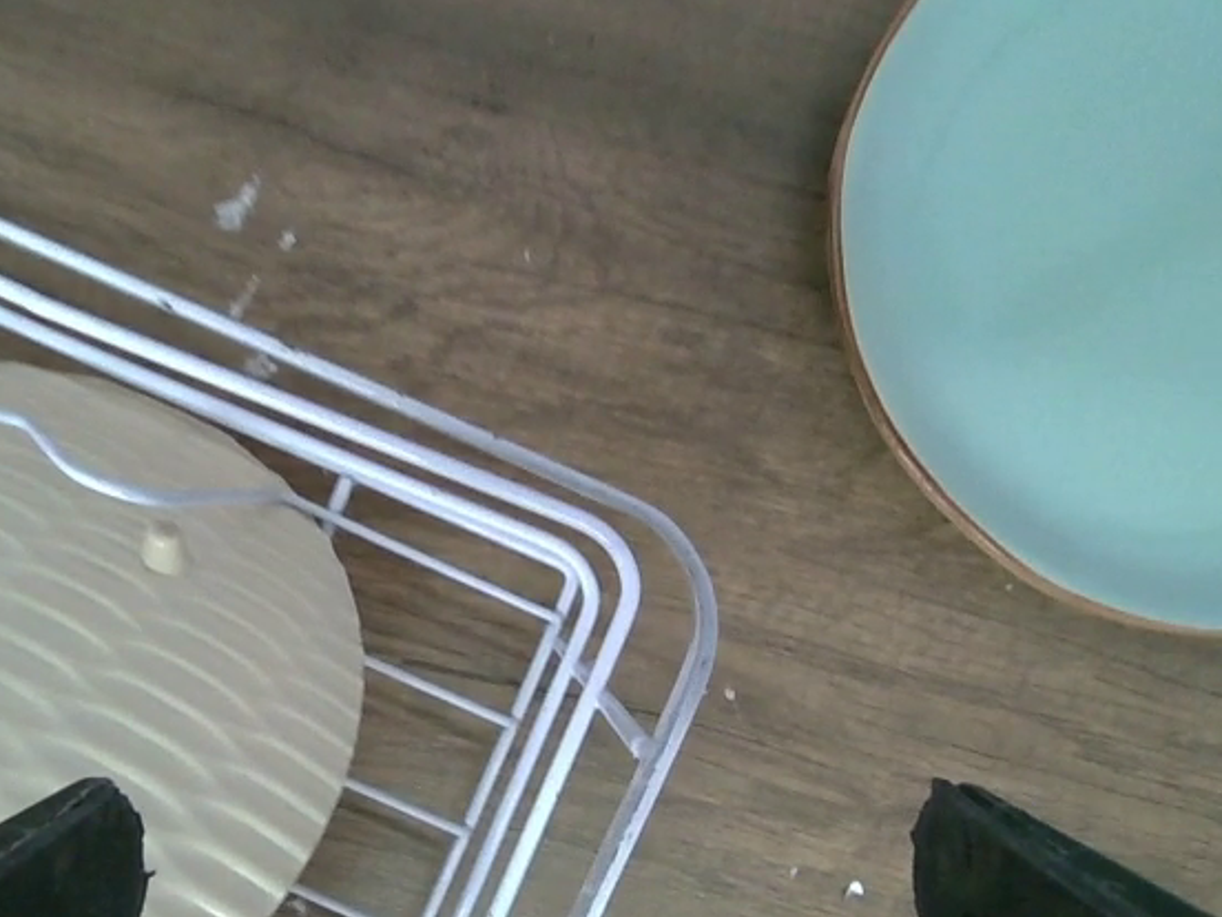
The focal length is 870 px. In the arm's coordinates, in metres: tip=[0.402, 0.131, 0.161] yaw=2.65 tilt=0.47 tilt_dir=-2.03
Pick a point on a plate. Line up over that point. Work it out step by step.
Plate: at (1032, 158)
Going straight down, the gripper lands at: (533, 664)
Offset right in the image ≈ 0.131 m
Offset up in the image ≈ 0.136 m
Image right, in the arm's axes = (cos(yaw), sin(yaw)) = (cos(2.65), sin(2.65)) = (-0.882, 0.472)
Image up, in the arm's axes = (-sin(yaw), cos(yaw)) = (-0.472, -0.882)
Move = offset right × image right + offset up × image up = 0.131 × (-0.882, 0.472) + 0.136 × (-0.472, -0.882) = (-0.180, -0.058) m
Goal = tip + move = (0.402, 0.131) + (-0.180, -0.058) = (0.222, 0.073) m
Length of the move = √((-0.180)² + (-0.058)²) = 0.189 m
Already lined up (within 0.02 m)? 0.189 ≥ 0.02, so no
